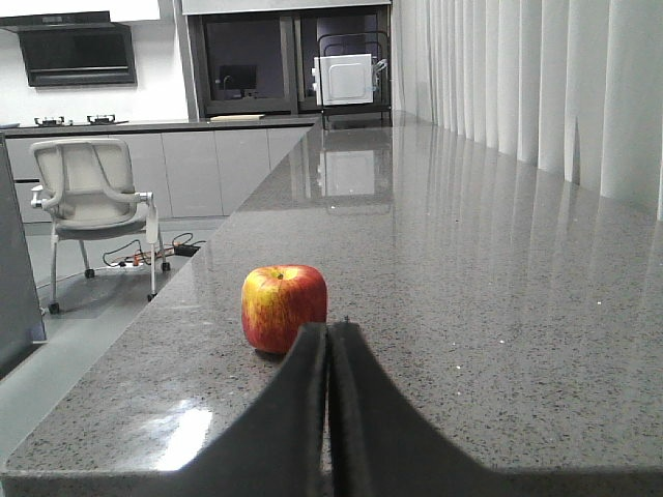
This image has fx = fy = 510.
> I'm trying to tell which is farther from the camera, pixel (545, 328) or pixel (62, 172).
Pixel (62, 172)
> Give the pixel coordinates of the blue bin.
Not found
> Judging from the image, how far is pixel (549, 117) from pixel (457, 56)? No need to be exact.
1.0 meters
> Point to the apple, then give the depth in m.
(285, 307), 0.4 meters
